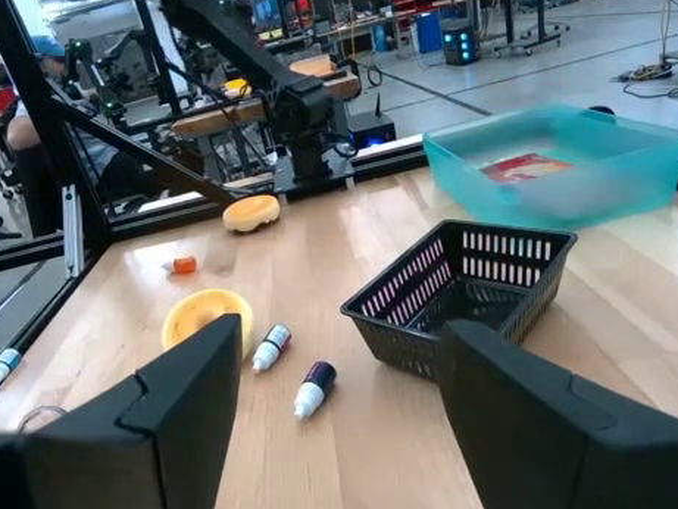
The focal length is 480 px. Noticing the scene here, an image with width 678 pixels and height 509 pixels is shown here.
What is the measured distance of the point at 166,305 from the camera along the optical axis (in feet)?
1.695

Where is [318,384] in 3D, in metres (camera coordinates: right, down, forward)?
(-0.015, 0.092, 0.337)

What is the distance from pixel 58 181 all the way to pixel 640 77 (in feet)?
14.387

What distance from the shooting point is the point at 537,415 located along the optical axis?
0.233 feet

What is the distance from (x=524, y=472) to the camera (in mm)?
75

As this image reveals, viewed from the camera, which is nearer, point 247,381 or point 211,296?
point 247,381

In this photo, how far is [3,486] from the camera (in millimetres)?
33

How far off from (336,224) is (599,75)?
14.529 feet

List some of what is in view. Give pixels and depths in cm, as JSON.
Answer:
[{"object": "tray", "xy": [624, 168], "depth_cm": 45.7}]

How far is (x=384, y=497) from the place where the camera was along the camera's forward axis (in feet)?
0.871

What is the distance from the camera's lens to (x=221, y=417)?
8.5 cm

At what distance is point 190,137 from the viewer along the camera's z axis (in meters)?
1.900

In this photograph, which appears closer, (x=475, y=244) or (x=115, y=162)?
(x=475, y=244)

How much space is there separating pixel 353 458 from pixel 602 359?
0.176m

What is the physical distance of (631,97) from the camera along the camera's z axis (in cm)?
363.0

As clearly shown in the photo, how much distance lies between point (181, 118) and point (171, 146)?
0.128 metres

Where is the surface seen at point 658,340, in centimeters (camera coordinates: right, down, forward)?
(21.0, 5.7, 33.3)

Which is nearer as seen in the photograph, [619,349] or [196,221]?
[619,349]
